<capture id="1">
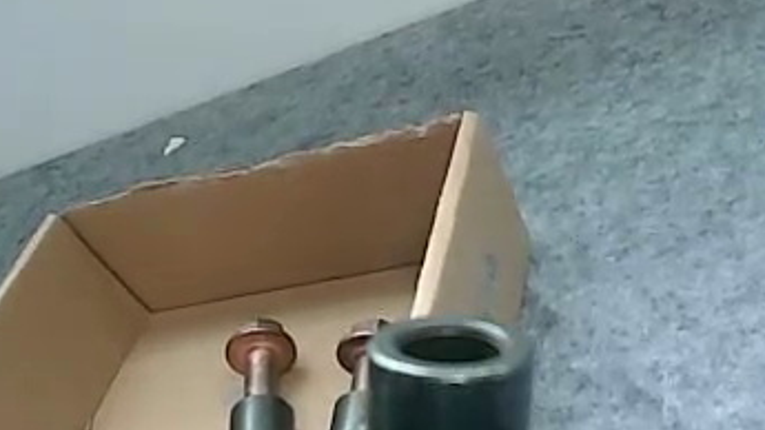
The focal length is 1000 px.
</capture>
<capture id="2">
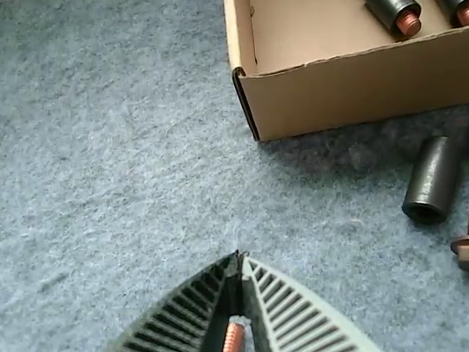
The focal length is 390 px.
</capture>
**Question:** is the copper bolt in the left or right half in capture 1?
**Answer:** left

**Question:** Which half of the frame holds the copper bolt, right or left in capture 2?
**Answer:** right

